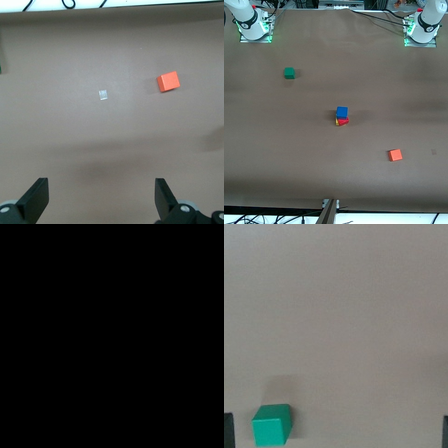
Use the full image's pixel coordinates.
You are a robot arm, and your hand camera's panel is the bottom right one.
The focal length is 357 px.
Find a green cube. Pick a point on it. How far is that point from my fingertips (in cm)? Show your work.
Where the fingertips would meet: at (342, 424), depth ≈ 16.4 cm
Green cube: at (272, 425), depth ≈ 57.0 cm
Ahead = object depth − fingertip depth = 57.0 − 16.4 = 40.6 cm
Right of the fingertips ≈ -14.0 cm
Down from the fingertips ≈ 15.0 cm
Straight-line distance = √(ahead² + right² + down²) = √(40.6² + (-14.0)² + 15.0²) = 45.5 cm
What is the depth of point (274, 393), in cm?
61.0
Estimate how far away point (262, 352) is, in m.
0.597
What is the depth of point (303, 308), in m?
0.581
